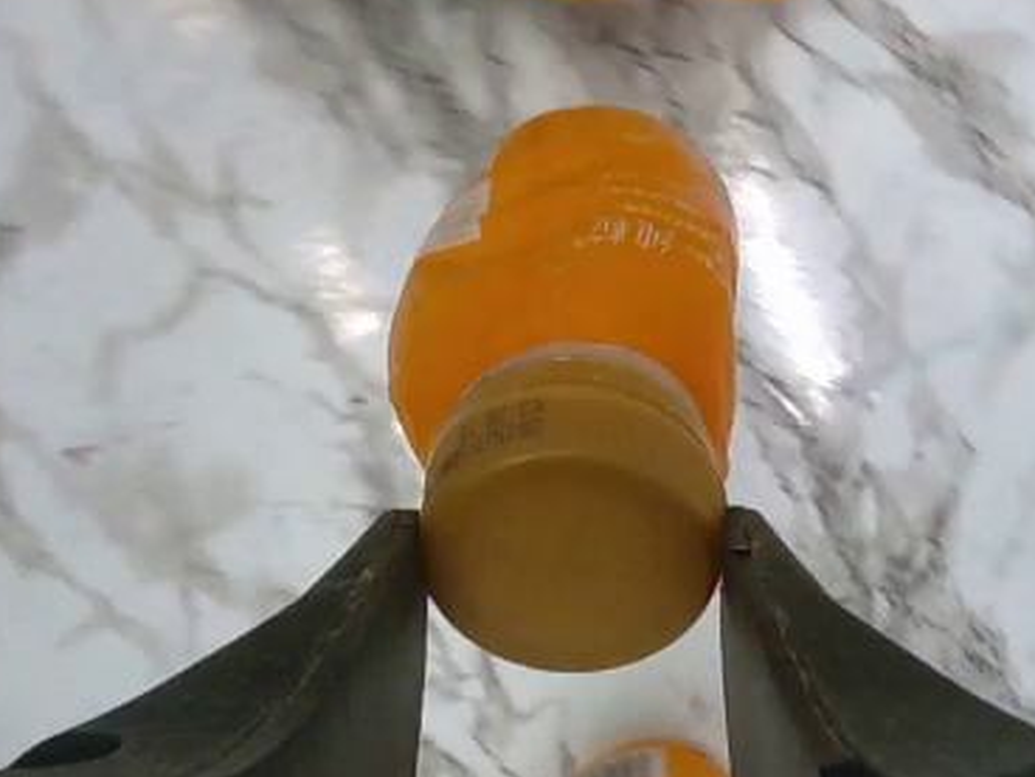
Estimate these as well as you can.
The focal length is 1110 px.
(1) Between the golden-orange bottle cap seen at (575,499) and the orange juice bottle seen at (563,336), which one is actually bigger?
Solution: orange juice bottle
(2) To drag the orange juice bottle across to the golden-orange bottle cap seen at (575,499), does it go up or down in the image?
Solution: down
